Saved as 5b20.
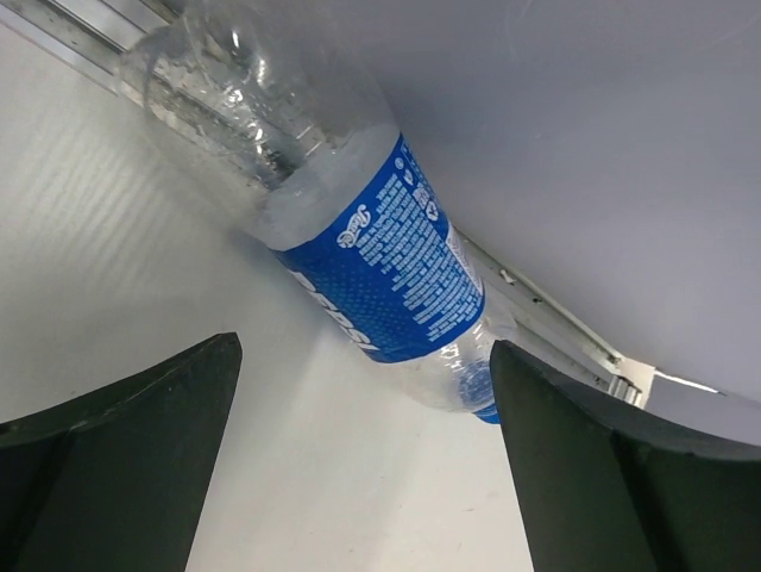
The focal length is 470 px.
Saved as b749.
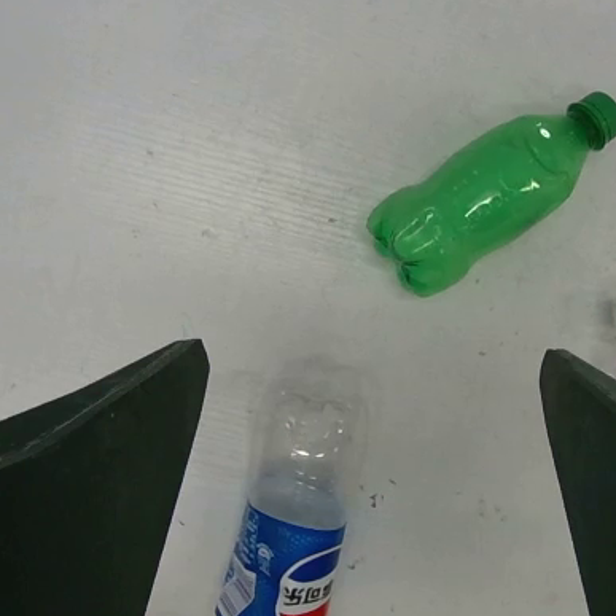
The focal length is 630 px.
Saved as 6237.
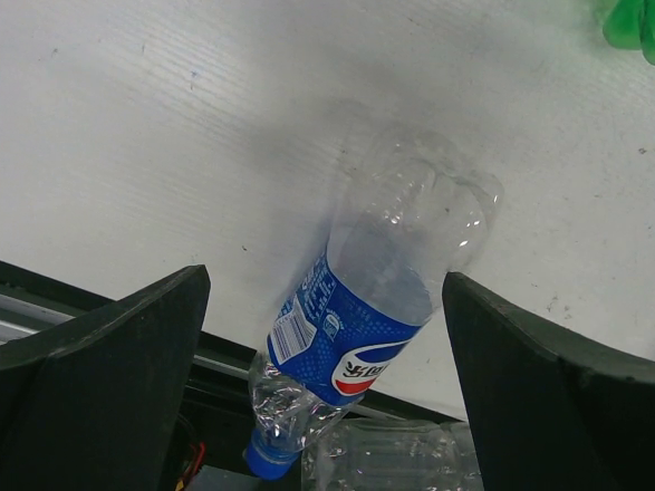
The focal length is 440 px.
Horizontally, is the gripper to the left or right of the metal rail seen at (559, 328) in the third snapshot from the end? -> Left
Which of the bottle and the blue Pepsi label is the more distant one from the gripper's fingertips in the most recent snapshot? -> The bottle
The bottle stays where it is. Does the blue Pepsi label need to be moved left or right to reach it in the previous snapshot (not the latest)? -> Right
